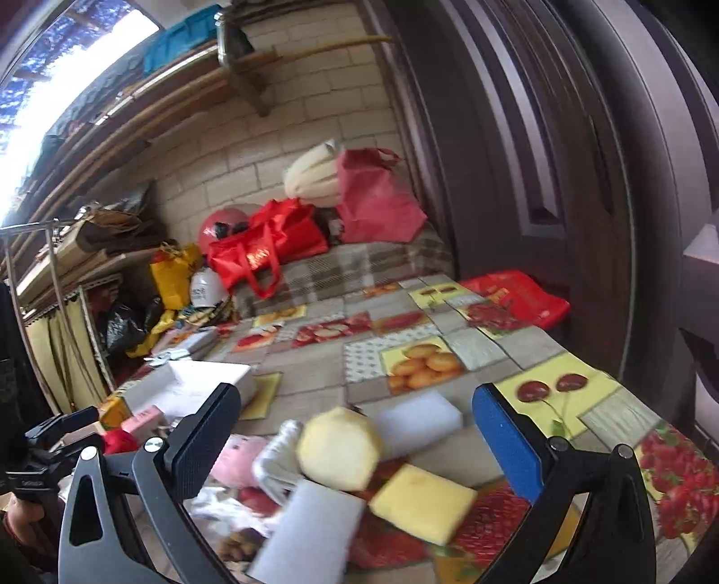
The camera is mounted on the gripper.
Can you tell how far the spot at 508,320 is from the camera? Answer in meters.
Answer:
~0.392 m
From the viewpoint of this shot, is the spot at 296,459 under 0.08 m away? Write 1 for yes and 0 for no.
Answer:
0
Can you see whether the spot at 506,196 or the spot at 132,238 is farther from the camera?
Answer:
the spot at 132,238
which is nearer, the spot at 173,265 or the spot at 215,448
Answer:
the spot at 215,448
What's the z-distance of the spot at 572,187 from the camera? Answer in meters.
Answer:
~0.419 m
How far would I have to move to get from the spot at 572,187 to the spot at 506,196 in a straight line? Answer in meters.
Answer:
~0.318 m
